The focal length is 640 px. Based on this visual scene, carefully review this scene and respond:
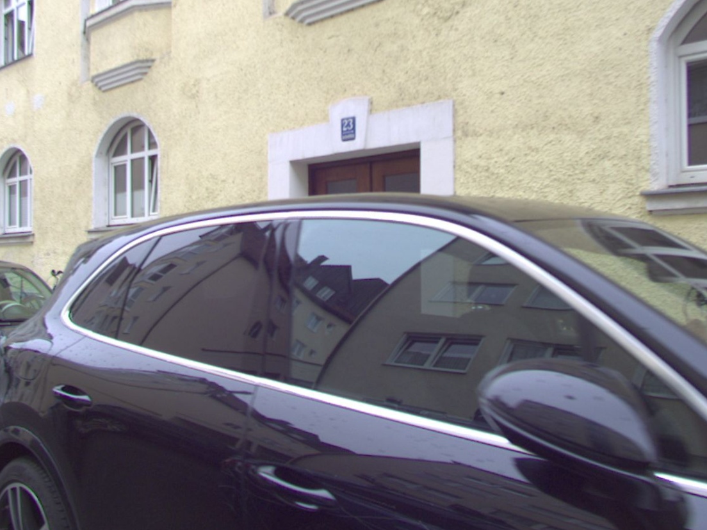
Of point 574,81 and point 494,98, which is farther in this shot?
point 494,98

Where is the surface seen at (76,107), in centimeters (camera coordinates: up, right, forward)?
(250, -452, 1016)

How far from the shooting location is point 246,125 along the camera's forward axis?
7.64 m

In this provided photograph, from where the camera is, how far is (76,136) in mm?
10171

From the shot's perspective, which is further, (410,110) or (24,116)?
(24,116)

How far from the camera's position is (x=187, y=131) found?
8.37 m

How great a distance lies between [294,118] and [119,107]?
367 centimetres

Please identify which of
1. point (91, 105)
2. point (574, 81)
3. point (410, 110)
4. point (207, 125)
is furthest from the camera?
point (91, 105)

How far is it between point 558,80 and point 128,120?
659cm

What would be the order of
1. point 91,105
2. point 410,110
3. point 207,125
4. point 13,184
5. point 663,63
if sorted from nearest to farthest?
1. point 663,63
2. point 410,110
3. point 207,125
4. point 91,105
5. point 13,184

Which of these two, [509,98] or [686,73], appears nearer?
[686,73]

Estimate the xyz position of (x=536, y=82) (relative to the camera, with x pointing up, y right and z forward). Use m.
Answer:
(1.49, 1.54, 5.42)

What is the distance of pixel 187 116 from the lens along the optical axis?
8.35 meters

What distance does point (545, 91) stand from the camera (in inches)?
211

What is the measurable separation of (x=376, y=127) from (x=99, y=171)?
18.0ft

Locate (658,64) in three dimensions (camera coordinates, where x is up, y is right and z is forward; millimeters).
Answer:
(1462, 2278, 4853)

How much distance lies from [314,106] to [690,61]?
3619 millimetres

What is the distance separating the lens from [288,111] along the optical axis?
23.6ft

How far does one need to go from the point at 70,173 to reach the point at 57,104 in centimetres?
127

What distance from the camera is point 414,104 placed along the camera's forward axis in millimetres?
6181

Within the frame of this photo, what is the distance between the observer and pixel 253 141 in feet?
24.8

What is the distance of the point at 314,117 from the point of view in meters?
6.94

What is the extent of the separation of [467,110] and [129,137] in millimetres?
5940
